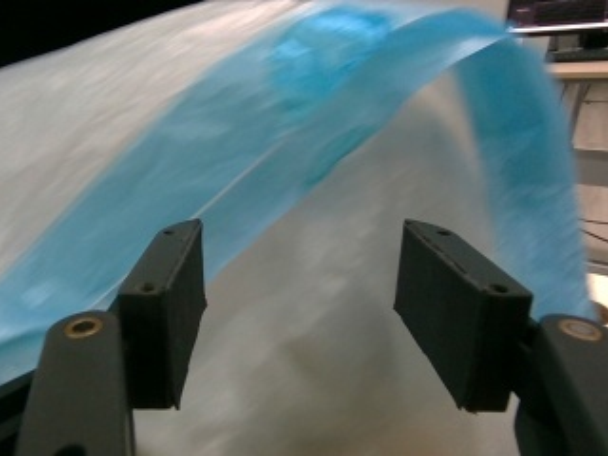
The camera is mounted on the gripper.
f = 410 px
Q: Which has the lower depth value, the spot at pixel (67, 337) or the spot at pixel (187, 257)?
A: Should be the spot at pixel (67, 337).
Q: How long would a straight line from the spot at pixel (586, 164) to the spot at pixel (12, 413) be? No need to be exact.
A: I'd say 200 cm.
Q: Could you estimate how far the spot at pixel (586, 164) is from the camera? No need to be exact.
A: Maybe 169 cm.
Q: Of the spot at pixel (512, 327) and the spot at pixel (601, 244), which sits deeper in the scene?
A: I'd go with the spot at pixel (601, 244).
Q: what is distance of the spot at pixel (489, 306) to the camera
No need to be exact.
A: It's roughly 7 cm from the lens.
